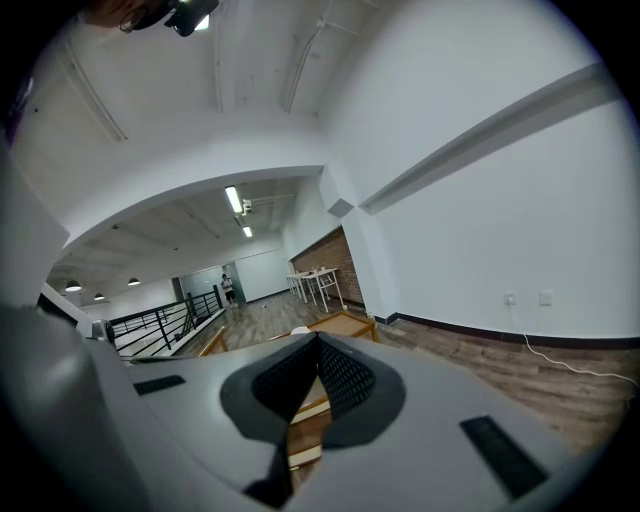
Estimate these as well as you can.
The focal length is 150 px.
Next: the spot at (334, 172) or the spot at (442, 290), which is closer to the camera?
a. the spot at (334, 172) b. the spot at (442, 290)
Answer: b
